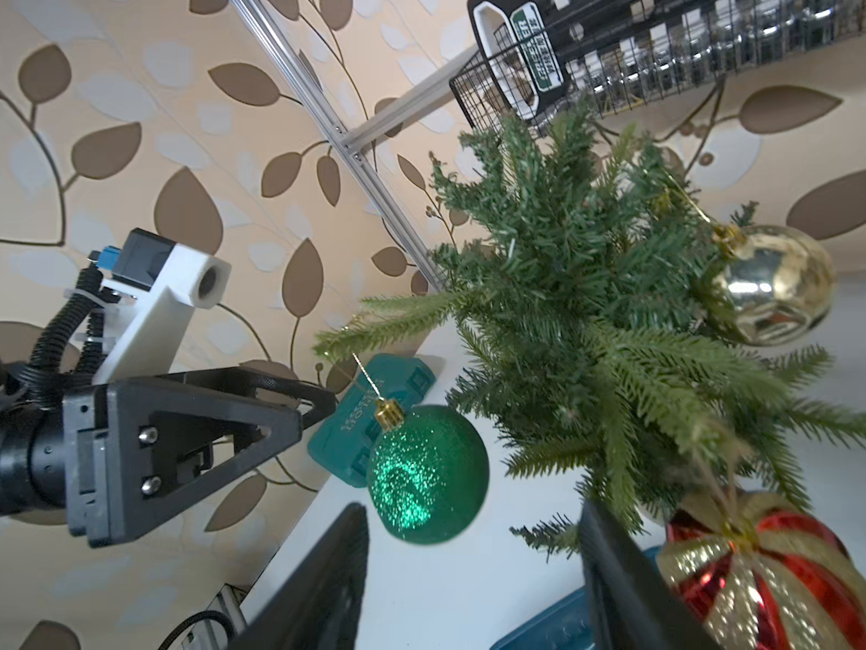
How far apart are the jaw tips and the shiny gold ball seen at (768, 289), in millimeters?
169 millimeters.
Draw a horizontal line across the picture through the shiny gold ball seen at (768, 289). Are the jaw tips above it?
No.
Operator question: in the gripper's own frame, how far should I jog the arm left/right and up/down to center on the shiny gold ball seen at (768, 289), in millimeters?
Right 138 millimeters / up 23 millimeters.
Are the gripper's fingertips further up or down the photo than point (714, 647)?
Up.
